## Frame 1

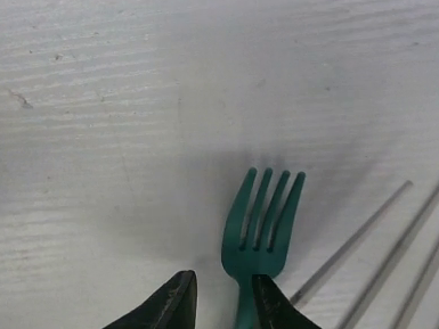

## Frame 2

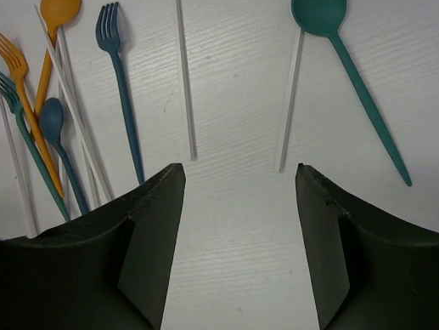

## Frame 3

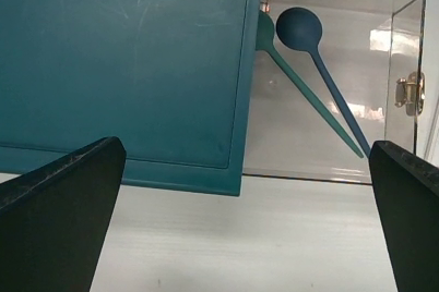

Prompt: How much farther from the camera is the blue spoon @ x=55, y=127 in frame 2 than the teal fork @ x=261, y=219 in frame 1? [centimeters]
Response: 17.8 cm

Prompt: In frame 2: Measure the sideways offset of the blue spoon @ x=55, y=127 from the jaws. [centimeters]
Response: 18.0 cm to the left

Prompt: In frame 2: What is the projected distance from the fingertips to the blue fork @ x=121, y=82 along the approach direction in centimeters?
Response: about 15.1 cm

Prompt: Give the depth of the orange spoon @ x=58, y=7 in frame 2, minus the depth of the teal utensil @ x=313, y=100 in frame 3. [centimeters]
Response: -7.1 cm

